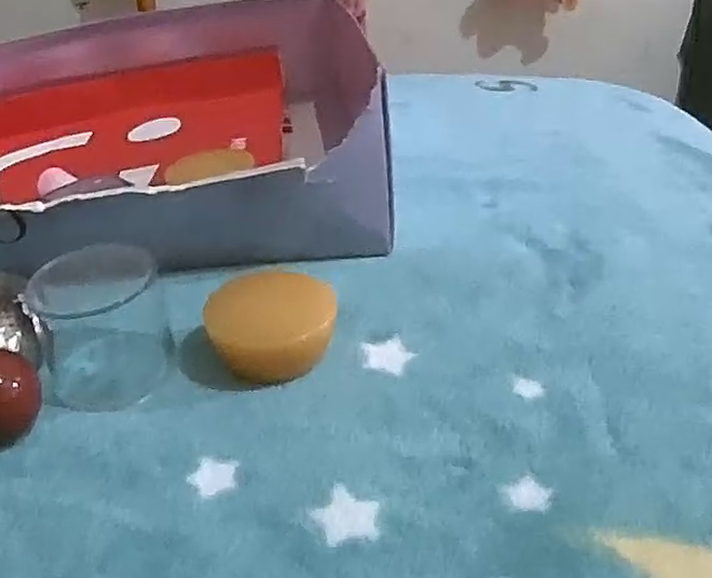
- Which one is more in the foreground, the spot at pixel (682, 200) or the spot at pixel (324, 237)? Answer in a sentence.
- When the spot at pixel (682, 200) and the spot at pixel (324, 237) are compared by distance to the camera, the closer is the spot at pixel (324, 237).
- Compare the depth of the spot at pixel (479, 500) and the spot at pixel (482, 284). Which is farther? Answer in a sentence.
- Checking the spot at pixel (479, 500) against the spot at pixel (482, 284), the farther from the camera turns out to be the spot at pixel (482, 284).
- Can you tell me which is farther away, the spot at pixel (454, 567) or the spot at pixel (697, 369)? Answer in a sentence.
- Between the spot at pixel (454, 567) and the spot at pixel (697, 369), the one lying at greater depth is the spot at pixel (697, 369).
- Camera-to-spot at pixel (337, 102) range (mm)? Answer in a sentence.
- From where the picture was taken, the spot at pixel (337, 102) is about 387 millimeters away.
